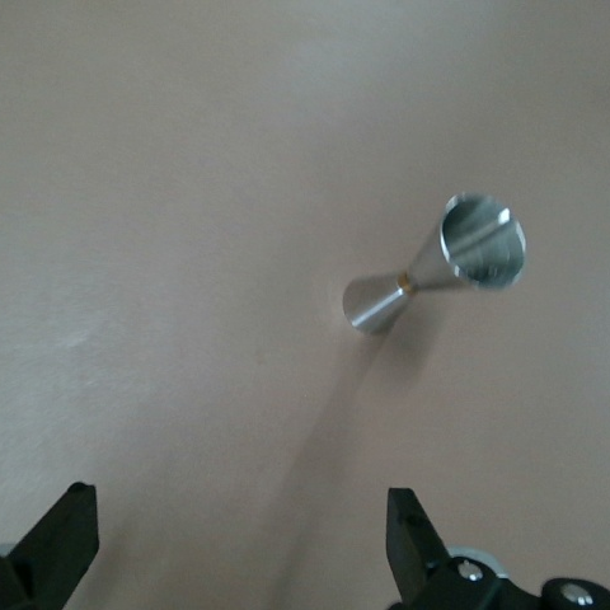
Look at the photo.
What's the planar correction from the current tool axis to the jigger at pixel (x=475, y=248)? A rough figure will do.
Right 12 cm, up 9 cm.
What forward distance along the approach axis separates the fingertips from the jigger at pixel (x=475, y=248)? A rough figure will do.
About 10 cm.
